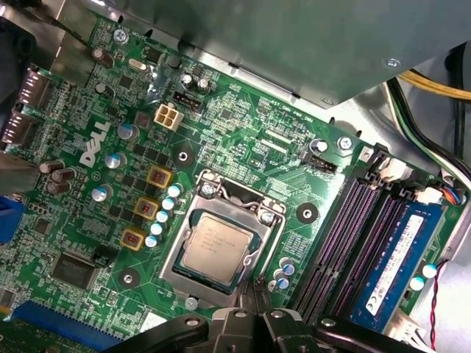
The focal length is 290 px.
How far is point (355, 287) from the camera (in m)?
0.159
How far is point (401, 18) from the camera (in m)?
0.072
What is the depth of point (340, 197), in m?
0.162
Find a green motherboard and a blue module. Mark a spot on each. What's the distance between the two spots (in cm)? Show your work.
Green motherboard: pixel (236, 132), depth ≈ 15.9 cm
Blue module: pixel (393, 271), depth ≈ 14.3 cm
Offset in the image plane ≈ 10.6 cm
Depth offset = 15.9 - 14.3 = 1.6 cm
Total distance = √(offset in the image plane² + depth offset²) = √(10.6² + 1.6²) = 10.7 cm
